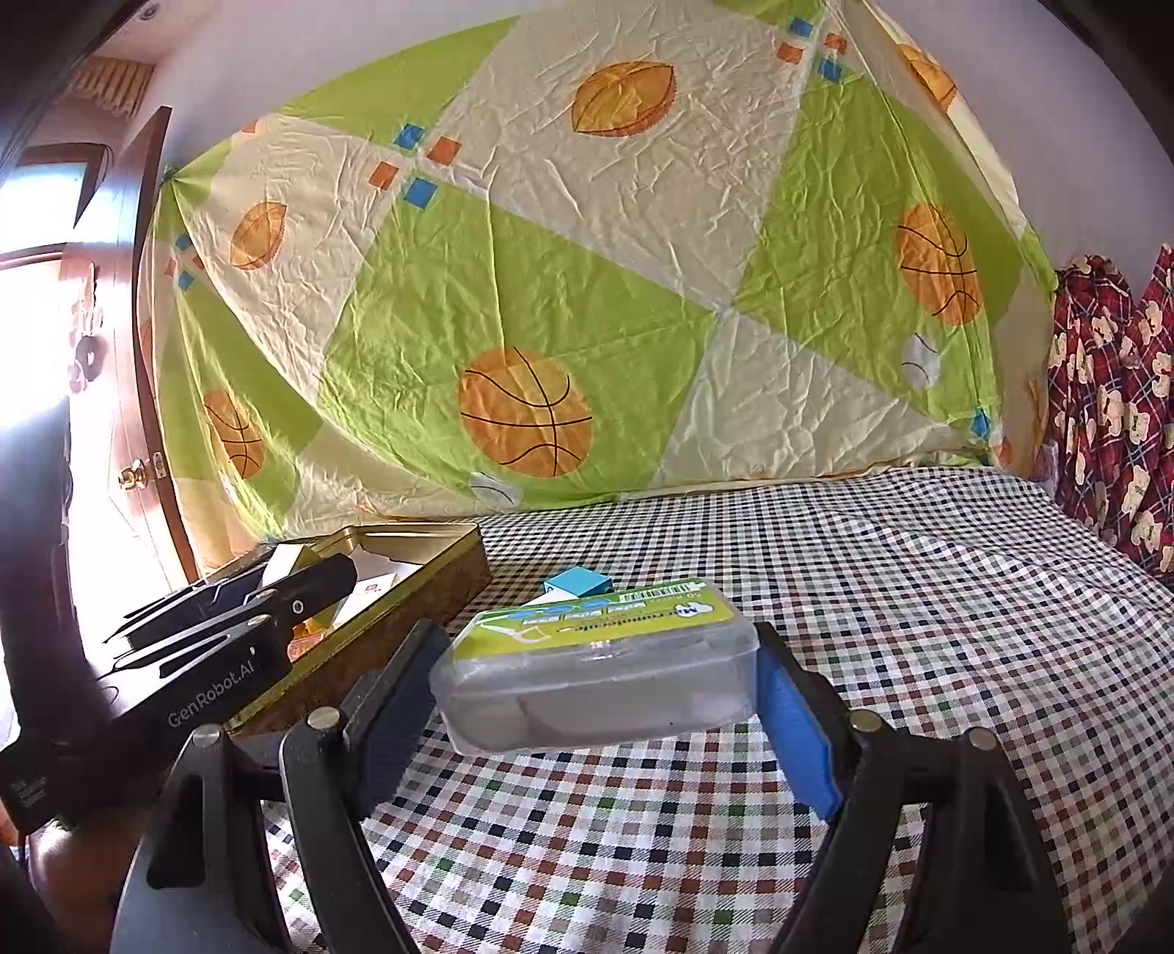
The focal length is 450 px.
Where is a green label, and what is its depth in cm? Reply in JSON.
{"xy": [682, 604], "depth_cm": 11.2}
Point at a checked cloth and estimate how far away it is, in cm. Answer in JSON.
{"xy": [943, 594], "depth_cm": 23.7}
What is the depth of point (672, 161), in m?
0.39
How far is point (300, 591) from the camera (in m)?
0.14
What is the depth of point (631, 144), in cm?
39.1
